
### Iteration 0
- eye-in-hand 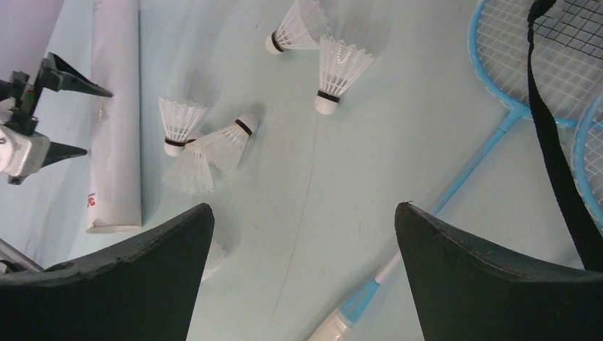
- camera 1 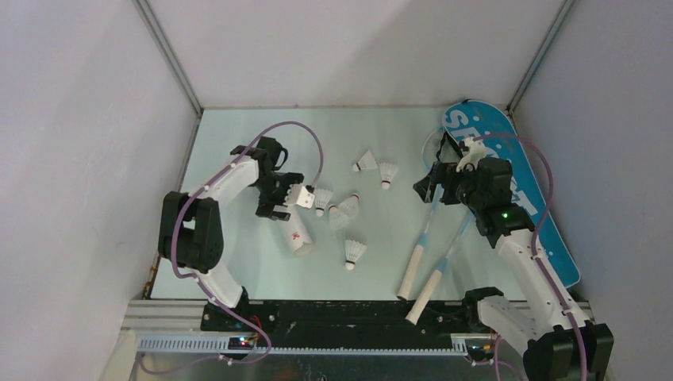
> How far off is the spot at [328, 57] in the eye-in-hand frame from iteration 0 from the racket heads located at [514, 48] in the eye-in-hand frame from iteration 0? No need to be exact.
178 millimeters

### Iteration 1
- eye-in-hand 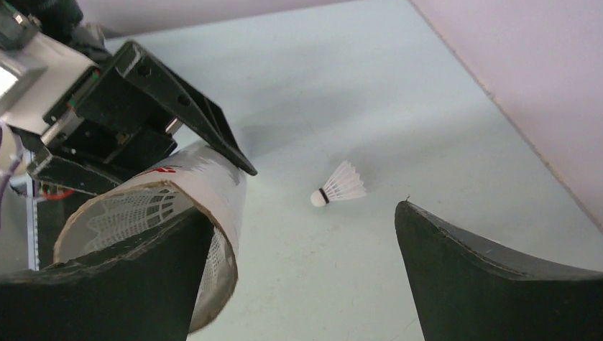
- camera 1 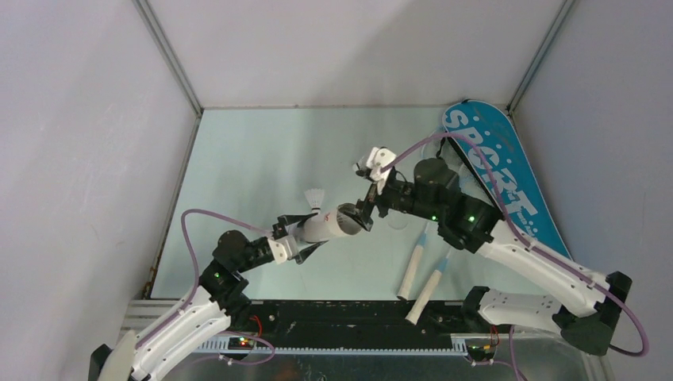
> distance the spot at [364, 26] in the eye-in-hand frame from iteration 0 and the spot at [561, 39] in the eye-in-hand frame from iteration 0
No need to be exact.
191 millimeters
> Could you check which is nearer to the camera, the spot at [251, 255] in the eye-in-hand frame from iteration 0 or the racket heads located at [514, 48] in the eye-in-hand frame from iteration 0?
the racket heads located at [514, 48] in the eye-in-hand frame from iteration 0
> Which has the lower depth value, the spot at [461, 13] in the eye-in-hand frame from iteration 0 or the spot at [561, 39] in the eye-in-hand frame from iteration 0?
the spot at [561, 39] in the eye-in-hand frame from iteration 0
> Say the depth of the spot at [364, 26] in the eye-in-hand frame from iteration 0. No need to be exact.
365 millimeters
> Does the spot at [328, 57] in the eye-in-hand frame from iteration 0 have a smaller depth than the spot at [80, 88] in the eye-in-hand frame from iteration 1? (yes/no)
no
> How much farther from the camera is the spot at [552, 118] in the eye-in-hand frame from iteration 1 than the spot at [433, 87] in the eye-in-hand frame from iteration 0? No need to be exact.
247 millimeters
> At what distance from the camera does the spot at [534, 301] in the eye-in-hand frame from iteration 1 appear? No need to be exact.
58 millimeters
